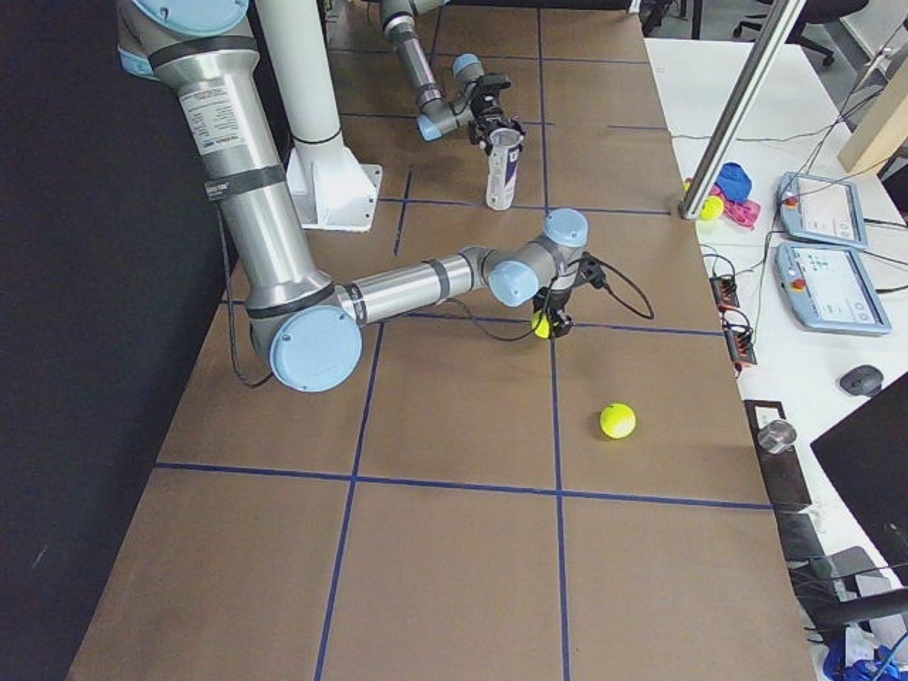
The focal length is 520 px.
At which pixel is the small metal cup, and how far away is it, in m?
(779, 436), 1.083 m
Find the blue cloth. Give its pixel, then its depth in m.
(735, 183), 1.648 m
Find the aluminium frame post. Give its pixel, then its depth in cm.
(781, 24), 101.9 cm
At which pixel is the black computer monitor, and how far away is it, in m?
(866, 456), 0.882 m
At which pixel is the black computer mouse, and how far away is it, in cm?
(866, 380), 123.0 cm
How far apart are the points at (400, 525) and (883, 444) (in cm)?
82.0
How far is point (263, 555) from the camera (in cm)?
94.1
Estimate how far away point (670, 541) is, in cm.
95.5
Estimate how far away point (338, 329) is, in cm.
66.2
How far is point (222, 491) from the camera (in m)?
1.007
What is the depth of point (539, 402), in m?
1.118
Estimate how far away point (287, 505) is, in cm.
99.2
